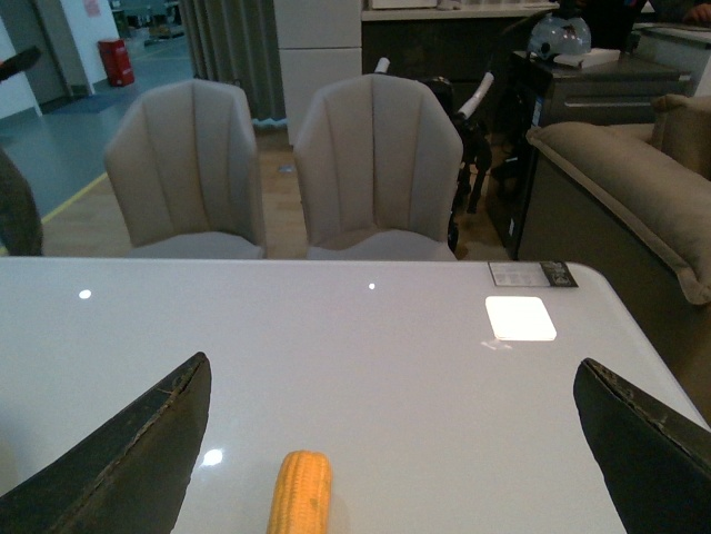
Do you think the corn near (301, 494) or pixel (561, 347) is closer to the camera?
The corn near (301, 494)
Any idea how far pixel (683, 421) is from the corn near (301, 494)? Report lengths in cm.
About 34.1 centimeters
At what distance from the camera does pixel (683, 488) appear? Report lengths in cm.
About 7.1 centimeters
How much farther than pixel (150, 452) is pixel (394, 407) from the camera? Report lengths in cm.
About 45.2 centimeters
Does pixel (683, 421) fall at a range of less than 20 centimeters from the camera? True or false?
True
